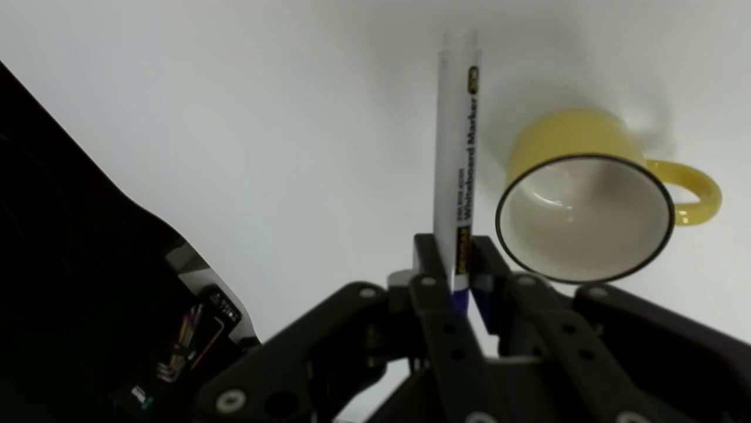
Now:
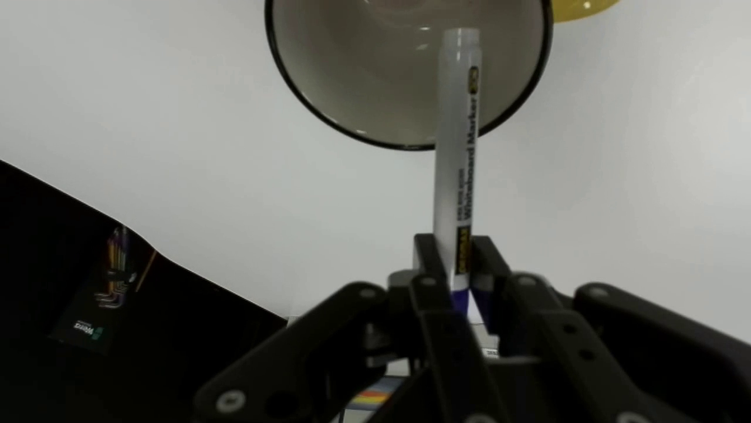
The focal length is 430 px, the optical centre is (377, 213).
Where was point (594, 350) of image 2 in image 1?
on the gripper
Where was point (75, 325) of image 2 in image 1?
[132, 390]
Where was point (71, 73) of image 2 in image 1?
[284, 185]
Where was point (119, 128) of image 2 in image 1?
[293, 227]
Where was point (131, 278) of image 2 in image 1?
[190, 356]
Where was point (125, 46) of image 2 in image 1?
[338, 176]
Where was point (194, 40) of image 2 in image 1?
[389, 182]
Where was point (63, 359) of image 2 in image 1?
[111, 422]
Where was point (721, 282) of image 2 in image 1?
out of view
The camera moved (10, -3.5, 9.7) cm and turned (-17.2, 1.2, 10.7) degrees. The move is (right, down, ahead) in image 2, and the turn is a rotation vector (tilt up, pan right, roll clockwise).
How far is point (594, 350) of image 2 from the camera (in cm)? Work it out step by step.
Match in image 1: it moves with the camera, so can't triangulate
Estimated depth ≈ 9.1 cm
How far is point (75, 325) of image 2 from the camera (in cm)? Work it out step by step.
Match in image 1: (132, 390)
Lens distortion: small
Without the rotation = (132, 390) rotated by (17.2, -1.2, -10.7) degrees = (165, 293)
Disparity in x = 165 - 75 = 90 px
Pixels from centre = 165 - 377 = -212 px
Depth = (focal length × move right - pixels from centre × move ahead) / disparity = (430 × 10 - (-212) × 9.7) / 90 = (4300 - (-2056.4)) / 90 = 6356.4 / 90 = 70.6 cm
